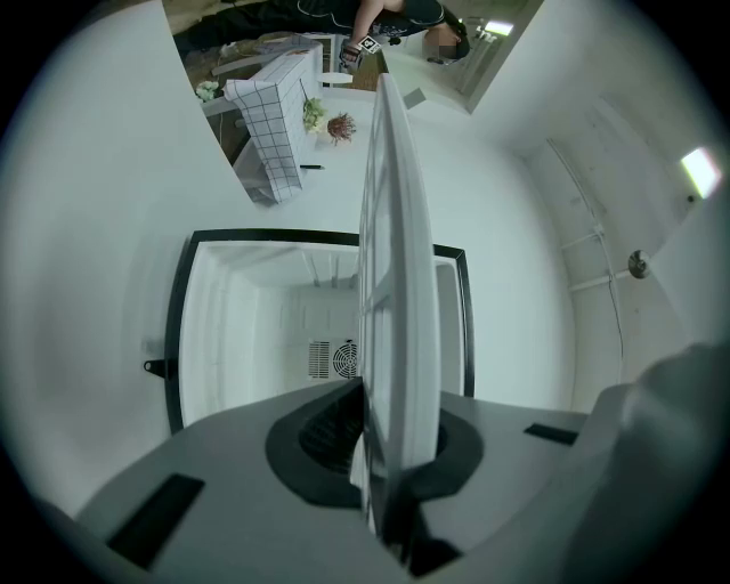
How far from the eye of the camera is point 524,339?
33.70 inches

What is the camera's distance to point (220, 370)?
251mm

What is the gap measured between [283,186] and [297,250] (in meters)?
0.879

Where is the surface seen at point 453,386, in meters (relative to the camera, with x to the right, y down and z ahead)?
(0.138, 0.148, 0.236)

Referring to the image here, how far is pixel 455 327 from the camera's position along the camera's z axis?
0.822 feet

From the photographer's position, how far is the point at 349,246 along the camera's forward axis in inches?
9.46

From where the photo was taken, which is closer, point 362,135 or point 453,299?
point 453,299

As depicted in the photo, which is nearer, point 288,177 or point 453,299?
point 453,299

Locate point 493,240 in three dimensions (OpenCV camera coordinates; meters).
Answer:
(0.849, -0.350, 0.974)

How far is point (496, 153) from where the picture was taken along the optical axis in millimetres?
1289

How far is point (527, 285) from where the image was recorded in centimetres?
94.5

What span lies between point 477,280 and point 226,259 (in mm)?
1085

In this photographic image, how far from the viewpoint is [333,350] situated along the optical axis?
39.2 cm

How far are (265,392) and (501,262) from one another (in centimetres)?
133.9

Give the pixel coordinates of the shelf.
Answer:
(394,284)

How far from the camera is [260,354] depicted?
0.365 meters

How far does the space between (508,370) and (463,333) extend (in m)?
0.969

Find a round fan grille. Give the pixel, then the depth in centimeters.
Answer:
[339,361], 38.8 centimeters

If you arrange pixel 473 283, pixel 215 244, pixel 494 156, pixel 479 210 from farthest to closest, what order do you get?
1. pixel 494 156
2. pixel 479 210
3. pixel 473 283
4. pixel 215 244
